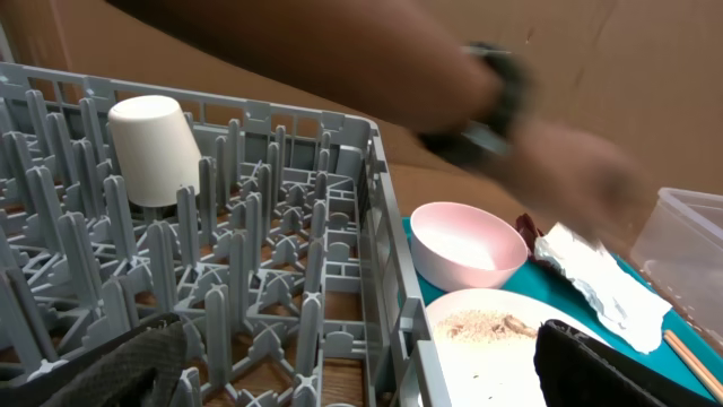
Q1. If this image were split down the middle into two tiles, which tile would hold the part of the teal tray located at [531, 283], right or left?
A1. right

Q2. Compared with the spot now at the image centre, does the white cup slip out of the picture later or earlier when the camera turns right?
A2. earlier

